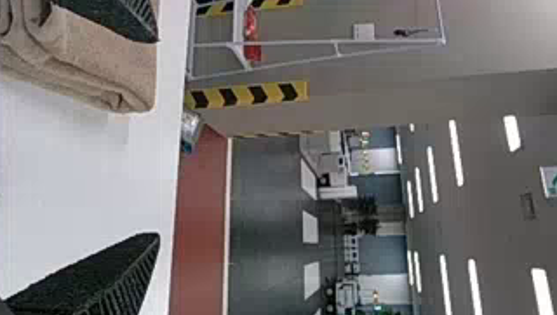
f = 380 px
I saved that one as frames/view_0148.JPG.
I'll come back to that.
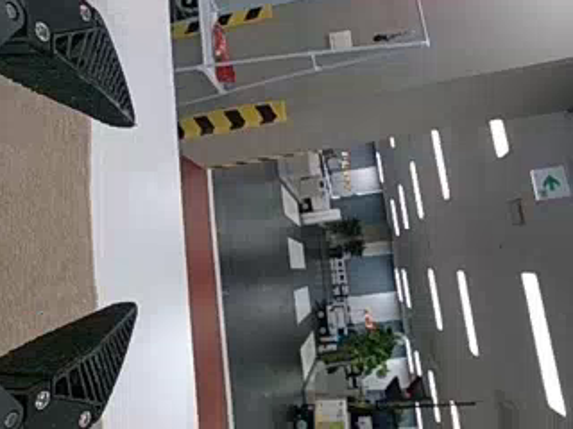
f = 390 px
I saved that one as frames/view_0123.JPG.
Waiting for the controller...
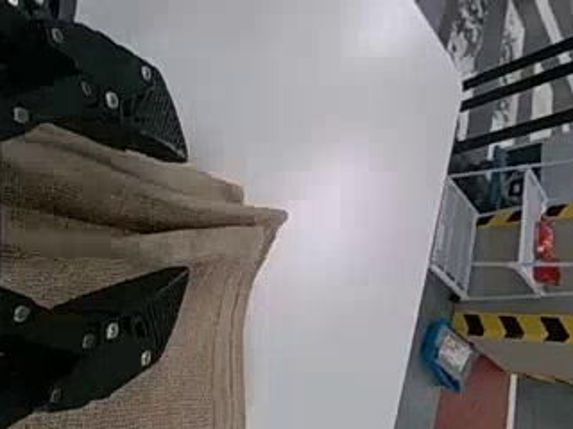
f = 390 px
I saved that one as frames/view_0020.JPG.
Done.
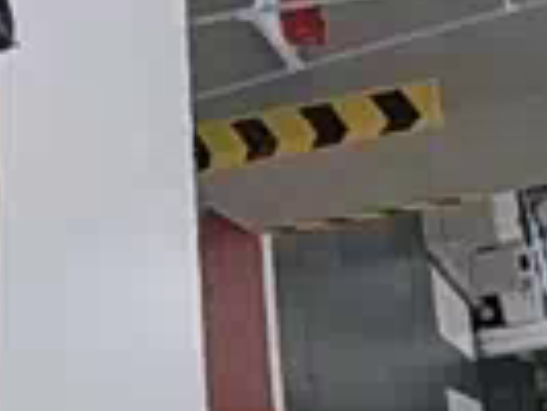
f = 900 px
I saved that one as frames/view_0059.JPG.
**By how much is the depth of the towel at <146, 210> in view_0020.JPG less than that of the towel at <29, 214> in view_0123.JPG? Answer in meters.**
0.07 metres.

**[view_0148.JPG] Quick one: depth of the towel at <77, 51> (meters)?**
0.34 metres.

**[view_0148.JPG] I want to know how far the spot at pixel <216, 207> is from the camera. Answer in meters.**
3.07 metres.

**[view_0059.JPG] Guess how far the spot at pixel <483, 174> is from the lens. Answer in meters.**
2.69 metres.

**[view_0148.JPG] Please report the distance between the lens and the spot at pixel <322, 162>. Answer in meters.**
8.76 metres.

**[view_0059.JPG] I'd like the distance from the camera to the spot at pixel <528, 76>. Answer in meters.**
2.15 metres.

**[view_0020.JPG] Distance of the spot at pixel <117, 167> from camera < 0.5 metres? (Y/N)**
Y.

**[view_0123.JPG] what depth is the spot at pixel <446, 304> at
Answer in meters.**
7.30 metres.

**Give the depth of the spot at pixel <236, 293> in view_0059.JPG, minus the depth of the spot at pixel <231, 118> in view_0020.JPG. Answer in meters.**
2.70 metres.

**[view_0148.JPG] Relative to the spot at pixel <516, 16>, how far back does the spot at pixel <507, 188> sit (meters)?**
2.09 metres.

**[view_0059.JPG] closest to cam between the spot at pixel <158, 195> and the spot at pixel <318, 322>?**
The spot at pixel <158, 195>.

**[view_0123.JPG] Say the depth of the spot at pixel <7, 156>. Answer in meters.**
0.29 metres.

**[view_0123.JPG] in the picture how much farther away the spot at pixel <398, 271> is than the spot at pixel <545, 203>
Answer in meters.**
7.22 metres.

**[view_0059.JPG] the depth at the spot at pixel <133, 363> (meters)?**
0.52 metres.

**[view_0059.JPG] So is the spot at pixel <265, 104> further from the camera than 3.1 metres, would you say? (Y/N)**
N.

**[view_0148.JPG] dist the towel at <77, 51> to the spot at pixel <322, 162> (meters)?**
8.51 metres.

